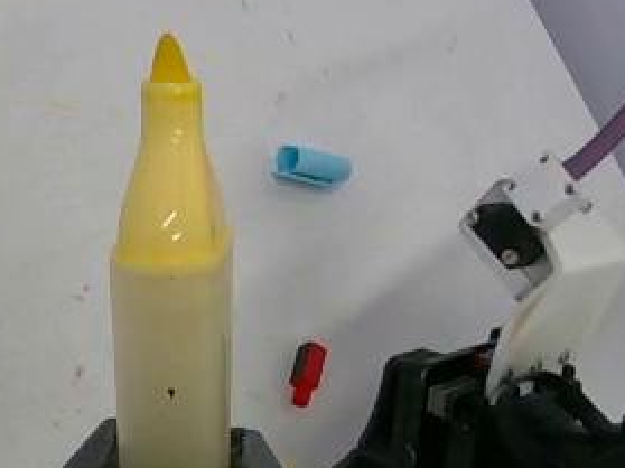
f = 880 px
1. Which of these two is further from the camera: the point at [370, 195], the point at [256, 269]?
the point at [370, 195]
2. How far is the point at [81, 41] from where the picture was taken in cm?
46.1 cm
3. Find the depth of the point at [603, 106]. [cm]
77.0 cm
